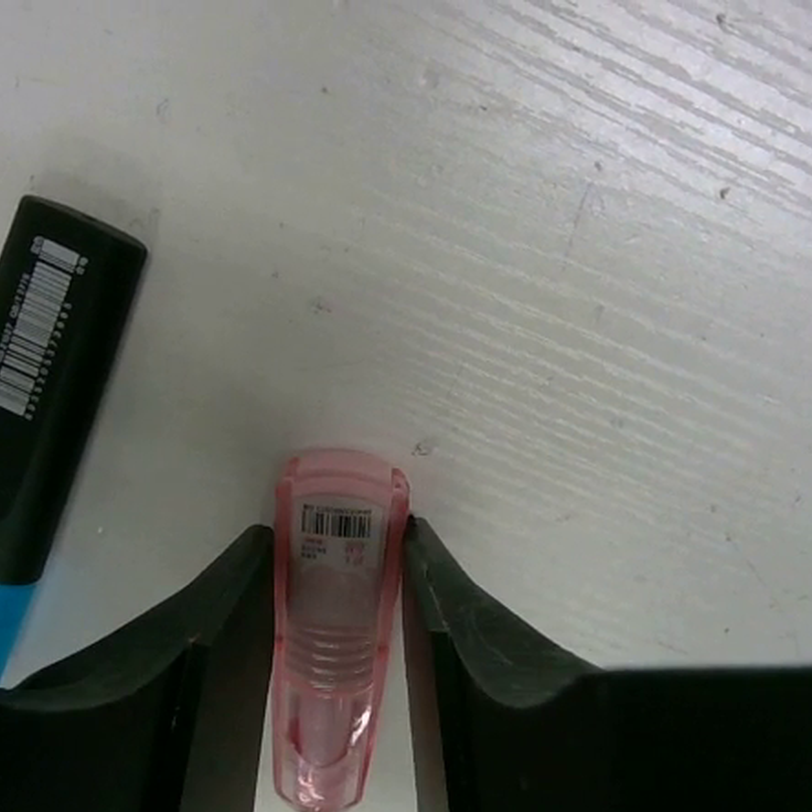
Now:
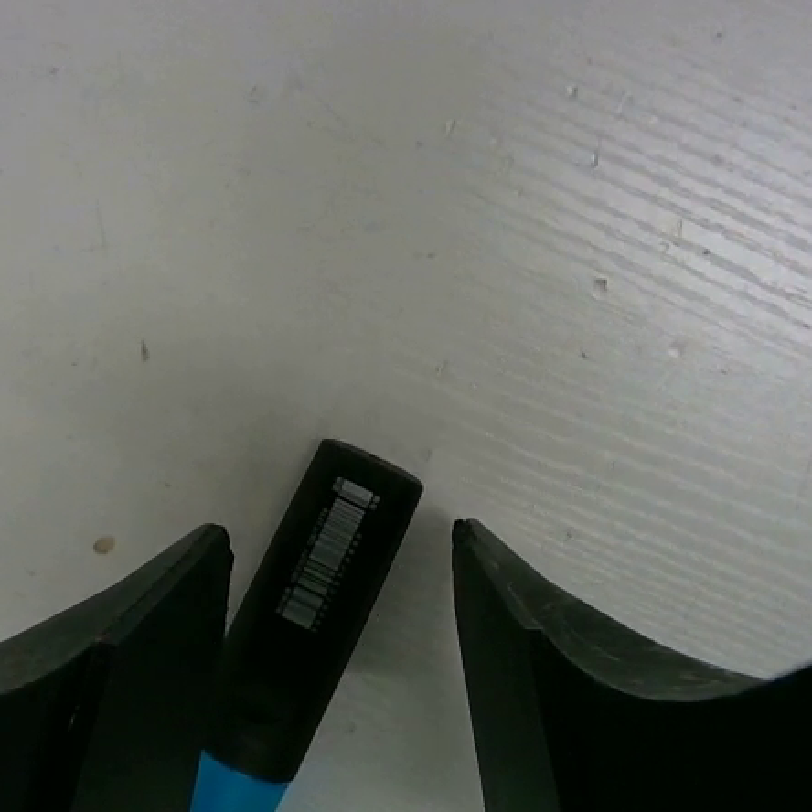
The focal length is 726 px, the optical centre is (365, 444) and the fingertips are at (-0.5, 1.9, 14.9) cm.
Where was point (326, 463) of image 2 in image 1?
[25, 223]
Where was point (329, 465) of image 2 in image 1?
[28, 225]
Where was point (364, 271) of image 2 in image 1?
out of view
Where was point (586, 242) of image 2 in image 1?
out of view
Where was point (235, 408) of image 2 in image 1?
out of view
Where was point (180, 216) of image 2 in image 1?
out of view
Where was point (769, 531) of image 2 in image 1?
[533, 297]
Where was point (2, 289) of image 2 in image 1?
out of view
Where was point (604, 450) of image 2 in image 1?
[352, 206]
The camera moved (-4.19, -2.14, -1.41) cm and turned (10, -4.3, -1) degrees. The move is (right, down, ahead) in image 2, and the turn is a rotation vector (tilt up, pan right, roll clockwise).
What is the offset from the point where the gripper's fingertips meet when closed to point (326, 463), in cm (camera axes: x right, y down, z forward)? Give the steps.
Match in image 1: (25, 223)
Lens distortion: small
Corrected for the turn = (25, 223) rotated by (-10, 4.3, 1) degrees = (103, 355)
Disparity in x = 103 − 326 = -223 px
Pixels from centre = 103 − 365 = -262 px
Depth = (focal length × move right − pixels from centre × move ahead) / disparity = (726 × (-4.19) − (-262) × (-1.41)) / (-223) = (-3041.94 − 369.42) / (-223) = -3411.36 / (-223) = 15.3 cm
Right of the camera = (x − centre x) × depth / focal length = (326 − 365) × 15.3 / 726 = -0.8 cm
Down from the camera = (y − centre y) × depth / focal length = (463 − 444) × 15.3 / 726 = 0.4 cm
Offset = (right, down, depth) − fingertips = (-0.8, 0.4, 15.3) − (-0.5, 1.9, 14.9) = (-0.3, -1.5, 0.4) cm
Between the fingers? maybe
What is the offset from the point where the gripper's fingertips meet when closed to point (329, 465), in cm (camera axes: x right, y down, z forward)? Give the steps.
Match in image 1: (28, 225)
Lens distortion: small
Corrected for the turn = (28, 225) rotated by (-10, 4.3, 1) degrees = (105, 357)
Disparity in x = 105 − 329 = -224 px
Pixels from centre = 105 − 365 = -260 px
Depth = (focal length × move right − pixels from centre × move ahead) / disparity = (726 × (-4.19) − (-260) × (-1.41)) / (-224) = (-3041.94 − 366.6) / (-224) = -3408.54 / (-224) = 15.2 cm
Right of the camera = (x − centre x) × depth / focal length = (329 − 365) × 15.2 / 726 = -0.8 cm
Down from the camera = (y − centre y) × depth / focal length = (465 − 444) × 15.2 / 726 = 0.4 cm
Offset = (right, down, depth) − fingertips = (-0.8, 0.4, 15.2) − (-0.5, 1.9, 14.9) = (-0.3, -1.5, 0.3) cm
Between the fingers? maybe
